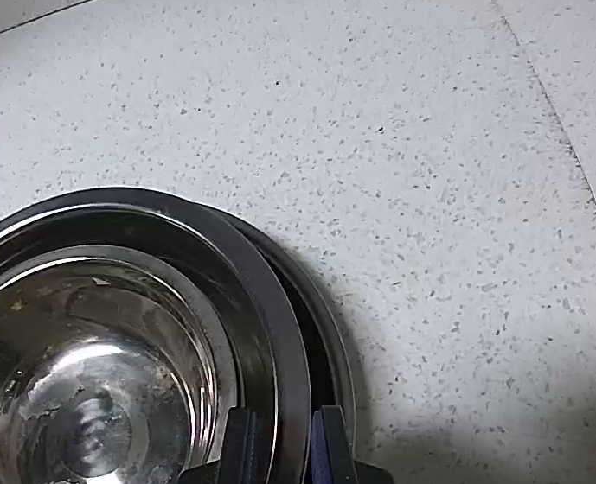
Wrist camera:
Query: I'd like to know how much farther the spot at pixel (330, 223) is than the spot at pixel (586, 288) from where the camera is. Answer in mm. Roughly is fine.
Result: around 38 mm
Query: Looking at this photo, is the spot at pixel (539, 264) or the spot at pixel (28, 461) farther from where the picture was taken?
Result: the spot at pixel (539, 264)
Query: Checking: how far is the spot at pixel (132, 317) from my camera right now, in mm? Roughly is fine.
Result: around 177 mm
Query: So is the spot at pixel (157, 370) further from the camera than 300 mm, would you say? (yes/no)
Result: no
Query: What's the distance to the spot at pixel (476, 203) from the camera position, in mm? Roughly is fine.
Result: around 221 mm
